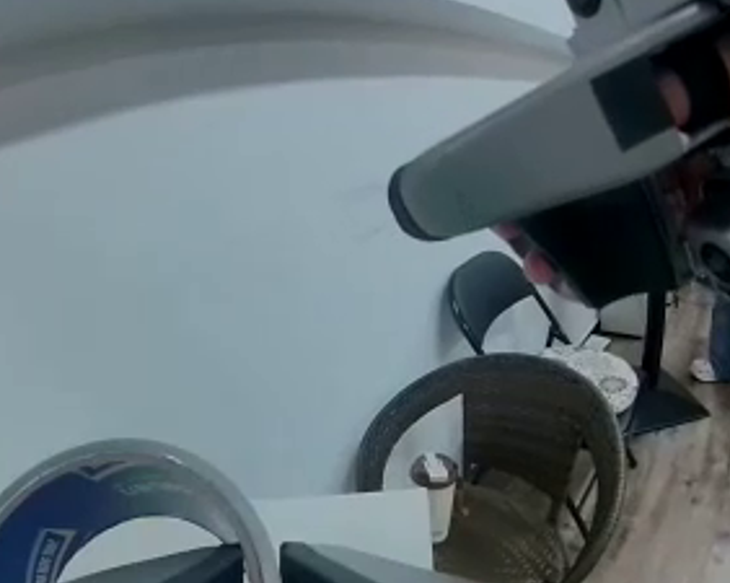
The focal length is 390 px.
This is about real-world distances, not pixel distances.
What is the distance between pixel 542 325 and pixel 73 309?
5.334 ft

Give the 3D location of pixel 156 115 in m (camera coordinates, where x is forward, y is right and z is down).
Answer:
(0.587, -0.333, -0.314)

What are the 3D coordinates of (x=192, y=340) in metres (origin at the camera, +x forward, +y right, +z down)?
(0.631, -0.297, 0.081)

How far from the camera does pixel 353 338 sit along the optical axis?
89.4 centimetres

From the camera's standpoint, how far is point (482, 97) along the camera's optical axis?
4.237ft

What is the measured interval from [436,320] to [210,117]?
75.9cm

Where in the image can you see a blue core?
(34, 560)

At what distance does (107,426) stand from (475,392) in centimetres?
74.9

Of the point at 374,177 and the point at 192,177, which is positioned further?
the point at 374,177

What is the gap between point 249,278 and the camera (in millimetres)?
712

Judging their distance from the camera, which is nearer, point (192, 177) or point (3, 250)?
point (3, 250)

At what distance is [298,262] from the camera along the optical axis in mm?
790

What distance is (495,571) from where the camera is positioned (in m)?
0.614

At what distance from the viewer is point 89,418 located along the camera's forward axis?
1.635ft

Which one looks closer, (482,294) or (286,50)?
(286,50)

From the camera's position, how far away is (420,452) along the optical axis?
3.438ft

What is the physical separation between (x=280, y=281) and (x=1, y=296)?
0.495m

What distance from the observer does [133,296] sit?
1.835 feet
